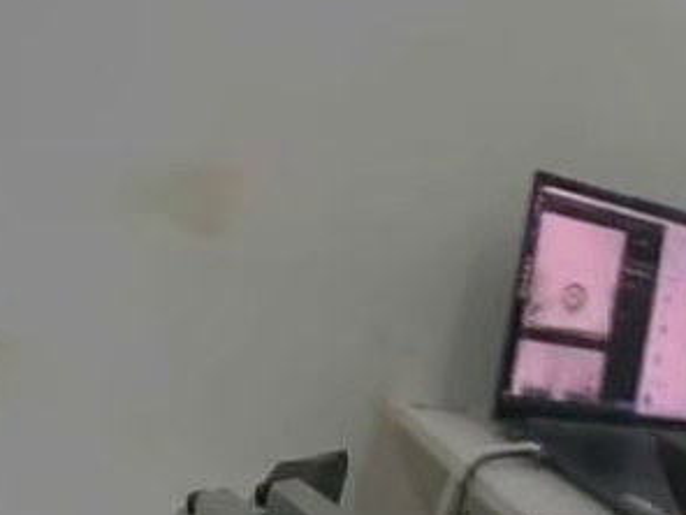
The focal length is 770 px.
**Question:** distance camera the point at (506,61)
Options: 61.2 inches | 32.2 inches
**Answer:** 32.2 inches

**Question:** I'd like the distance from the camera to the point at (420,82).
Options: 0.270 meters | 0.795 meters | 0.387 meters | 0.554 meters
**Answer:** 0.795 meters

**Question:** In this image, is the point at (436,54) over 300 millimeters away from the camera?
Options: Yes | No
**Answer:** Yes

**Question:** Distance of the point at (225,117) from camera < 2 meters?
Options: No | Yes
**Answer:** Yes

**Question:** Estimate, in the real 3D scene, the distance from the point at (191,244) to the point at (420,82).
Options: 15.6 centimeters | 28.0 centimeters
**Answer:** 28.0 centimeters

